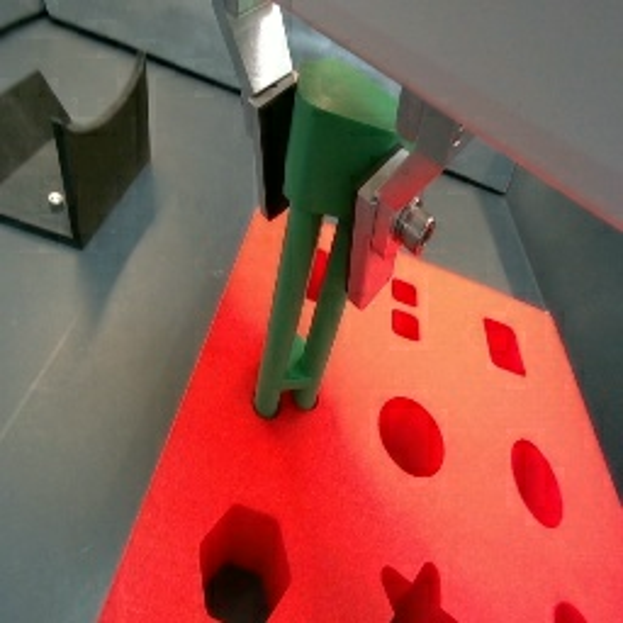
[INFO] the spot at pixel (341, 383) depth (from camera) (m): 0.201
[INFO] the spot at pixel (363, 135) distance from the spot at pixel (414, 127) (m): 0.022
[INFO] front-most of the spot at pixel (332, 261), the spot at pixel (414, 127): spot at pixel (414, 127)
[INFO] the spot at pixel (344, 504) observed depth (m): 0.162
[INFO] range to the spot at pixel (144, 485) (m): 0.201
